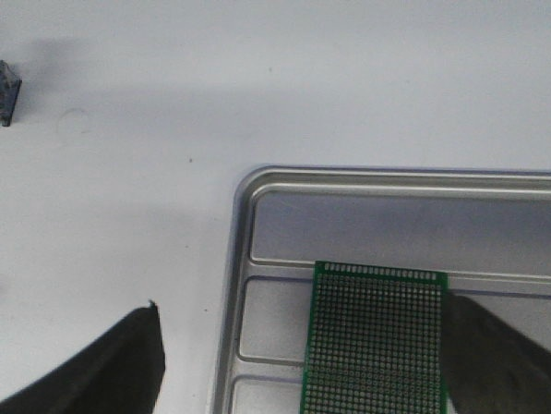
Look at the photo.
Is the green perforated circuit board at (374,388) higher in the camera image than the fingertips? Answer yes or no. no
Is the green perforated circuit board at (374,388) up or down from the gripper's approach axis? down
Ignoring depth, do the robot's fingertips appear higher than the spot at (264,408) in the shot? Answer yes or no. yes
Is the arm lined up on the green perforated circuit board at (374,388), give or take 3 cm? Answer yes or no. no
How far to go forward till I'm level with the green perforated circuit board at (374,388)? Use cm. 6.0 cm
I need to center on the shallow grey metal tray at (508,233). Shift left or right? right
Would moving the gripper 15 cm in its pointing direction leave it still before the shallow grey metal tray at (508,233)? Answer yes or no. no
